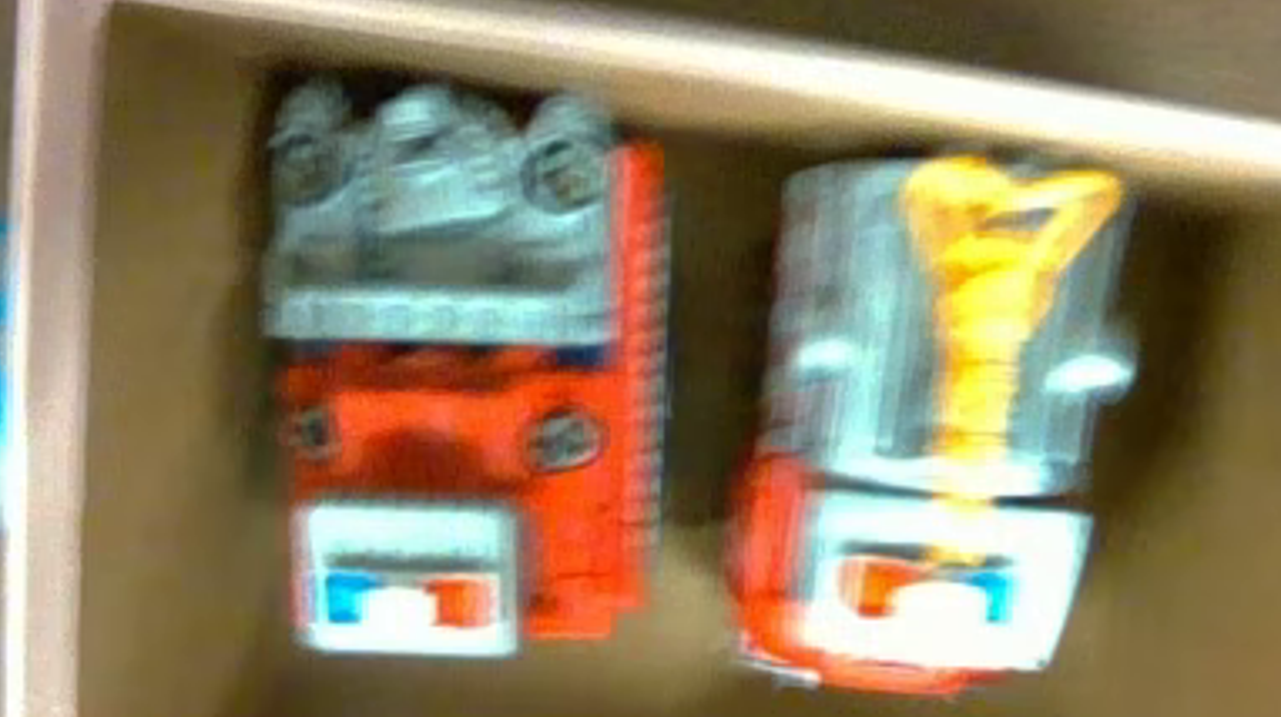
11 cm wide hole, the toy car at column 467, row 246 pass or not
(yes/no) Yes.
